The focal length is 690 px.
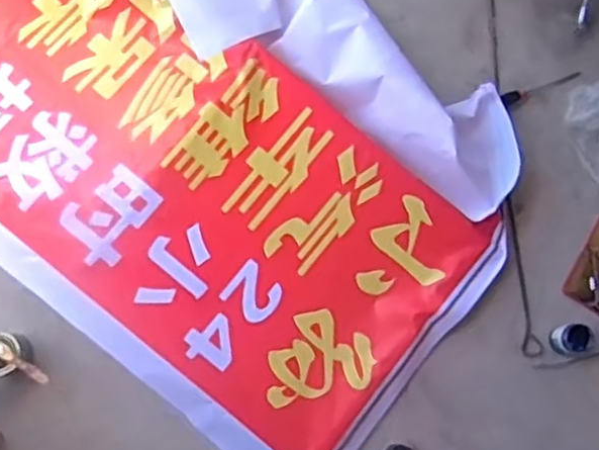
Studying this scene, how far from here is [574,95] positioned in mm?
1438

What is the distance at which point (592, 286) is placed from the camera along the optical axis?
1406 mm

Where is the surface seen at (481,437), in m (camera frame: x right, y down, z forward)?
(0.348, 0.406, 1.318)

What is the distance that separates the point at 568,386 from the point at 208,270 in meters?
0.73

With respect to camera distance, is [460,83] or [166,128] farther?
[460,83]

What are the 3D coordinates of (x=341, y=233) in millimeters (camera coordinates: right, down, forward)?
(84, 16, 1361)

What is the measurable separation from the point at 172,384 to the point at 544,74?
3.270ft

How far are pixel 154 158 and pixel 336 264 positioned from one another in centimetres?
40.9

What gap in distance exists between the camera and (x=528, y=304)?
1373 millimetres

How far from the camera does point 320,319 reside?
1.35 meters

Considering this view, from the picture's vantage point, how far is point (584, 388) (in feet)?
4.40

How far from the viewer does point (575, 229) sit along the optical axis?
1.44m

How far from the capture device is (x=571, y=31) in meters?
1.51

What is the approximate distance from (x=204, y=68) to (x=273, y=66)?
0.442ft

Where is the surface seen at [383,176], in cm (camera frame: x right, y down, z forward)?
(16.6, -9.6, 136.8)

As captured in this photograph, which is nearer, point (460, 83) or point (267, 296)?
point (267, 296)

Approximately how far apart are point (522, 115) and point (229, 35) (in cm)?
63.5

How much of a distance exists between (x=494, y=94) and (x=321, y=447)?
77.2 cm

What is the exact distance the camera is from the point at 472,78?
1.49 metres

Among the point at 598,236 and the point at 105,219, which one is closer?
the point at 105,219

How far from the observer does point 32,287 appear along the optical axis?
4.188 ft
